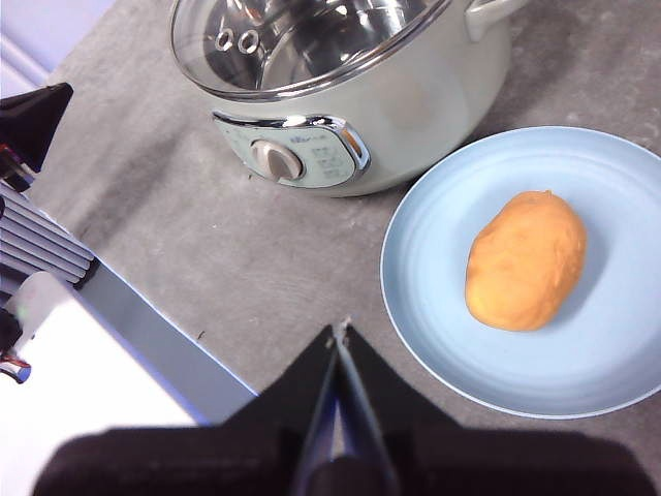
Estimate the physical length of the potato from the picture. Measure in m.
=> 0.087 m
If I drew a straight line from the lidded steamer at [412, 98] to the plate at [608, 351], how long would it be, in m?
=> 0.194 m
